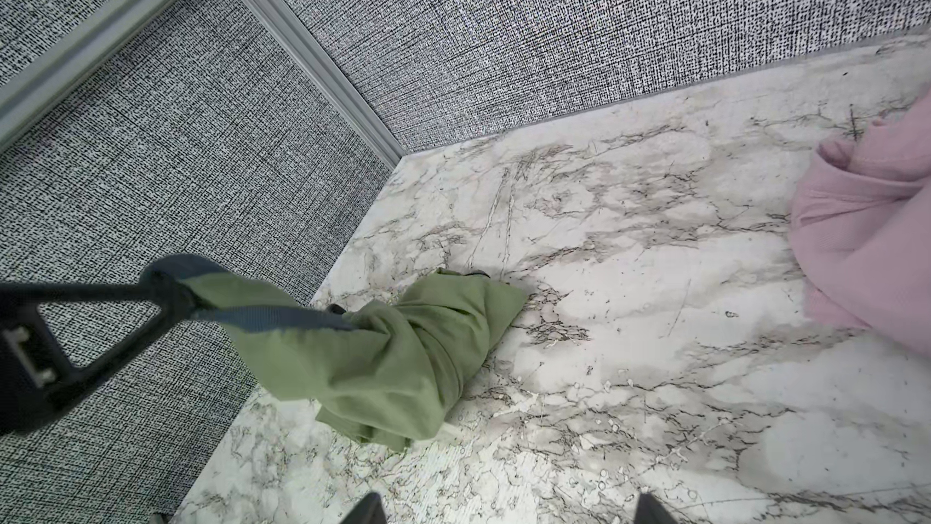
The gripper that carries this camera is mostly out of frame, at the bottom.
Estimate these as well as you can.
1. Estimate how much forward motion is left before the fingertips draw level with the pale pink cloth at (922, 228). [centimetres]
12.0 cm from the fingertips.
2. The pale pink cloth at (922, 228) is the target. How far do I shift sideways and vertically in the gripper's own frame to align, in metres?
Move 0.212 m right and 0.036 m up.
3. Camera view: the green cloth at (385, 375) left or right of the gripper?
The answer is left.
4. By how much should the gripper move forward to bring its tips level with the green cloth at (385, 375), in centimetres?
17.5 cm from the fingertips.
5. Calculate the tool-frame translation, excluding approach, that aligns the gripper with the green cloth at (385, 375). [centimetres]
Move 9.6 cm left and 8.8 cm down.
